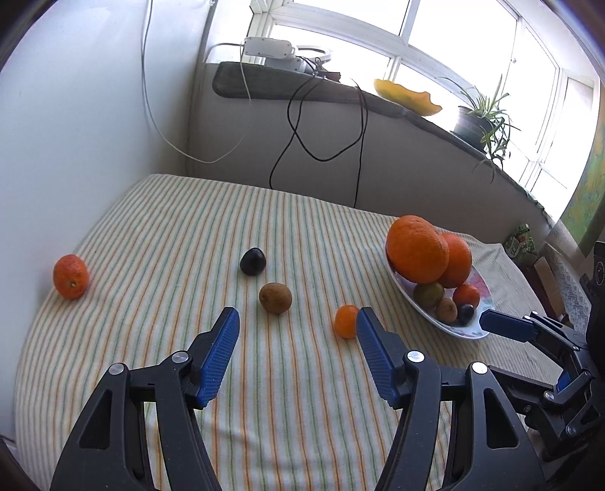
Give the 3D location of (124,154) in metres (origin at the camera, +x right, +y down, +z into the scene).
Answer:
(-0.230, -0.128, 0.225)

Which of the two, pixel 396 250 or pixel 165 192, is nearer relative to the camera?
pixel 396 250

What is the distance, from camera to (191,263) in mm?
200

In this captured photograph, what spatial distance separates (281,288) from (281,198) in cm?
17.2

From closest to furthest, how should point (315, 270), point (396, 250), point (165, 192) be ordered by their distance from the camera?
point (396, 250)
point (315, 270)
point (165, 192)

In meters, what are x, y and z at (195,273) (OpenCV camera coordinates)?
(-0.091, 0.020, 0.193)

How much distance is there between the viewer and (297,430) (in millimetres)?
116

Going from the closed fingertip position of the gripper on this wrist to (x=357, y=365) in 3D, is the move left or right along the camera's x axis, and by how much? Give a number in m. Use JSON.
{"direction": "right", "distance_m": 0.047}

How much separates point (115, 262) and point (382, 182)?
0.550 meters

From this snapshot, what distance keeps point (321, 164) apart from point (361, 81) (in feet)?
2.871

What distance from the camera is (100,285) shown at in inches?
5.87

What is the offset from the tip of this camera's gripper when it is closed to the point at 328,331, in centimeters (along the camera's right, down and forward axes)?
(2.5, 3.2, 5.3)

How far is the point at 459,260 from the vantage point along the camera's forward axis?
218 millimetres

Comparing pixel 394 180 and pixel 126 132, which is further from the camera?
pixel 394 180

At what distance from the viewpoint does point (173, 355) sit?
0.073 meters

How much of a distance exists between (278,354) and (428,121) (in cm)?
56.1

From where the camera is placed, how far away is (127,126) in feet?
0.681

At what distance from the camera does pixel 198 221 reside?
9.58 inches

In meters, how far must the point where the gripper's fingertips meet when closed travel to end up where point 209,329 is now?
0.074

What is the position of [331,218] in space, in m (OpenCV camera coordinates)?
(0.045, -0.045, 0.314)

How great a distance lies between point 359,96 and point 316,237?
1.122 ft

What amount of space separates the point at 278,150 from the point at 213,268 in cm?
34.9

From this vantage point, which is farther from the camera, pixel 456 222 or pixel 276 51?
pixel 456 222

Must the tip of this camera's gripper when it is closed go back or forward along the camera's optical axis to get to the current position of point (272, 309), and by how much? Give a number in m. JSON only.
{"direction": "forward", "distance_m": 0.048}

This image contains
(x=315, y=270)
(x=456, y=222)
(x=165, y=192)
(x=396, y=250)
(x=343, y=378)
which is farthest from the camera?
(x=456, y=222)

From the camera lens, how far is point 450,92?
893 millimetres

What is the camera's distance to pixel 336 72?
40.5 centimetres
